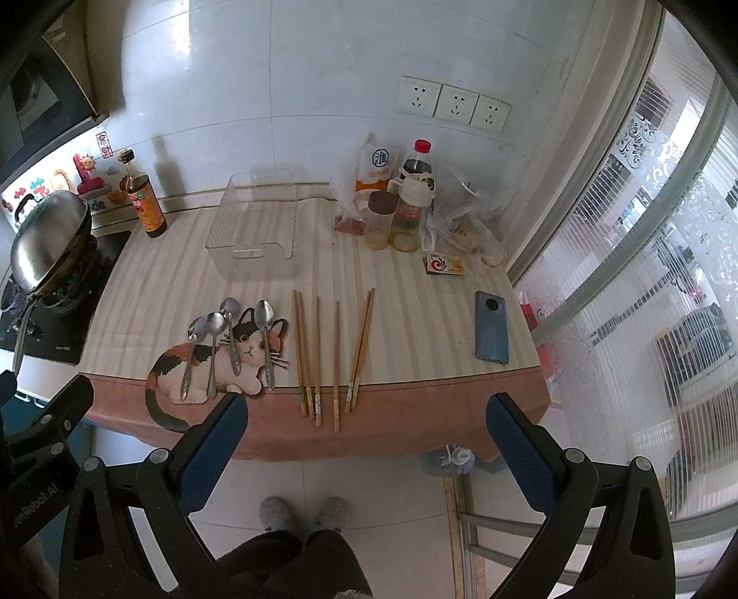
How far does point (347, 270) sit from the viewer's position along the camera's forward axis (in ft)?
1.83

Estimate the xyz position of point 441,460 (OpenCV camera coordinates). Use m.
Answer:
(0.262, 0.519, 0.899)

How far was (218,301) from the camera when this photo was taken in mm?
482

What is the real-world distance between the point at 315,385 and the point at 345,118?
1.721 feet

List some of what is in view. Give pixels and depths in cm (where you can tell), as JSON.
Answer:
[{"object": "clear plastic bin", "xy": [256, 231]}, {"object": "blue phone", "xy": [492, 327], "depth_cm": 52.1}]

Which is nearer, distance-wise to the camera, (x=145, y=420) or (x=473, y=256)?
(x=145, y=420)

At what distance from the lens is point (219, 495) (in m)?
0.88

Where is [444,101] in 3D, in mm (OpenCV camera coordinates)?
(161, -446, 462)

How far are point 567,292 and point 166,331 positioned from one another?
0.84 m

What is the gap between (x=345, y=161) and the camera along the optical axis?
0.53m

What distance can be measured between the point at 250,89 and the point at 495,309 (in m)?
0.68

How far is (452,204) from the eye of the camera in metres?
0.57

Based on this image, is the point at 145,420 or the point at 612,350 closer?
the point at 145,420

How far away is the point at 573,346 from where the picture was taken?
0.54 metres

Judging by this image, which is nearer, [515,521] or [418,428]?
[418,428]

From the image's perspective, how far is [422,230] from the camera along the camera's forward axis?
572 mm

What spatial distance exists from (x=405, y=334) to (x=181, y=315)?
0.42 m

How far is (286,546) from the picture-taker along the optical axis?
24.45 inches
